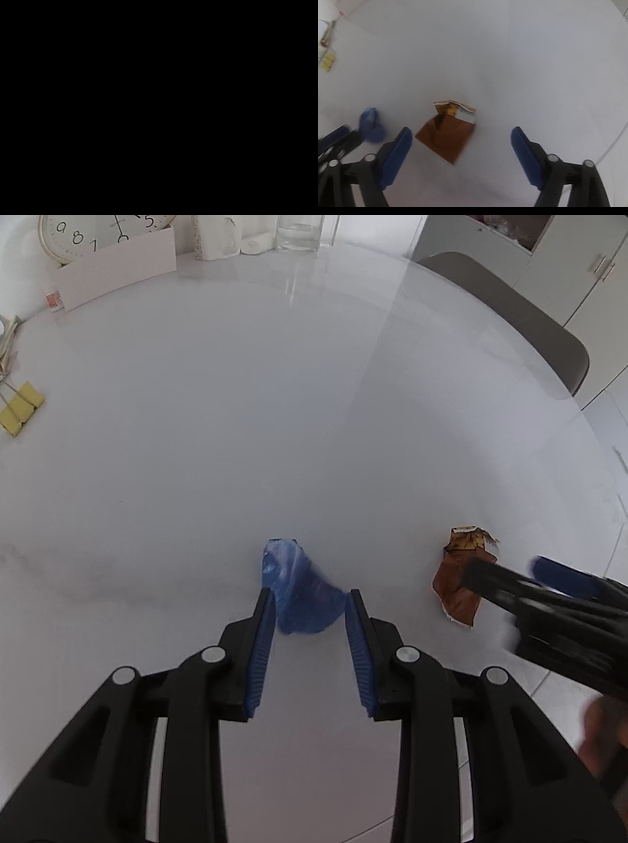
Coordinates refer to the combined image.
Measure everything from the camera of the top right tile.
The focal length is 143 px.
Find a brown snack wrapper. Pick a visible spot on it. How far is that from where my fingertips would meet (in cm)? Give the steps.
Where the fingertips would meet: pixel (462, 130), depth ~ 12.9 cm
Brown snack wrapper: pixel (447, 137), depth ~ 13.4 cm
Ahead = object depth - fingertip depth = 13.4 - 12.9 = 0.5 cm
Right of the fingertips ~ -1.4 cm
Down from the fingertips ~ 0.9 cm
Distance = sqrt(ahead**2 + right**2 + down**2) = sqrt(0.5**2 + (-1.4)**2 + 0.9**2) = 1.7 cm
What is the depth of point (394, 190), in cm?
14.1
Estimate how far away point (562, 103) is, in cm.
13.1
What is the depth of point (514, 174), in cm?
12.1
